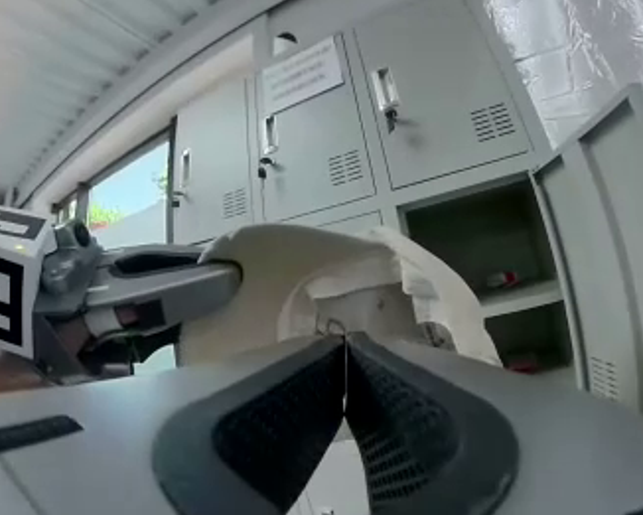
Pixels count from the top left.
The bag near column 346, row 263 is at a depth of 0.23 metres.
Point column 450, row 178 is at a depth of 0.47 metres.
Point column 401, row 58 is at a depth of 0.51 metres.
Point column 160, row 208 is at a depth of 2.09 metres.
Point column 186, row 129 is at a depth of 0.81 metres.
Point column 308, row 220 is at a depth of 0.61 metres.
